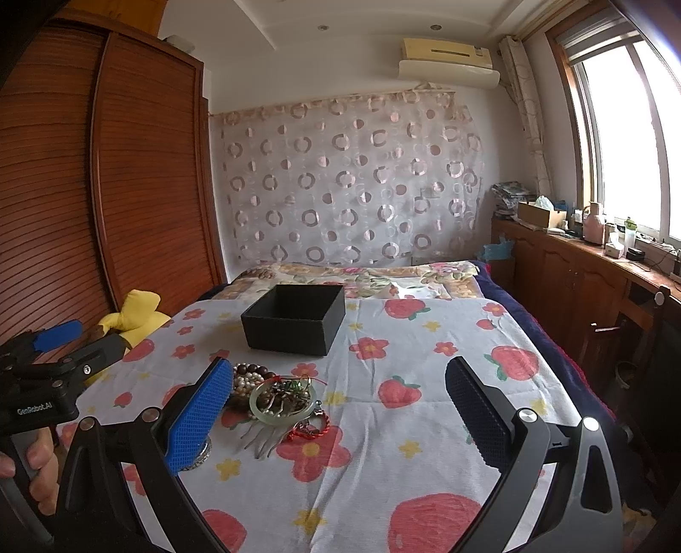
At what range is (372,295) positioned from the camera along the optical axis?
1.20 metres

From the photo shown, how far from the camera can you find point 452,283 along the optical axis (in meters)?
1.21

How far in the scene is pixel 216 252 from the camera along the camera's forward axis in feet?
4.67

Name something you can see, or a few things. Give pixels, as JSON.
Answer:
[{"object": "jade bangle", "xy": [282, 402]}, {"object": "cuff", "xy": [199, 458]}]

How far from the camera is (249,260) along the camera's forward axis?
7.763 feet

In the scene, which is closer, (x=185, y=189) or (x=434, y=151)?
(x=185, y=189)

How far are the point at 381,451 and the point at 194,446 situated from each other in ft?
0.63

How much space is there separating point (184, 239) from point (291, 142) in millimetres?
1331

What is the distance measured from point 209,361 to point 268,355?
0.309 feet

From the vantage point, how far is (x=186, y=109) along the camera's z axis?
38.35 inches

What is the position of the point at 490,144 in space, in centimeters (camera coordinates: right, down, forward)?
(131.4, -123.3, 174.7)

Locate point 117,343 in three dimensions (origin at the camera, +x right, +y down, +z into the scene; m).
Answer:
(-0.144, 0.037, 0.122)

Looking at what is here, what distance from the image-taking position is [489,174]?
1.84m

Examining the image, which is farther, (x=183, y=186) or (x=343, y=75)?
(x=343, y=75)

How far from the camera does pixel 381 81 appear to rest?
1.68 m

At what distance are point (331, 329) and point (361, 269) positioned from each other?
1189 millimetres

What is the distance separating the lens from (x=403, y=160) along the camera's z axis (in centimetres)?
191.4

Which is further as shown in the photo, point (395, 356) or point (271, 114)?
point (271, 114)
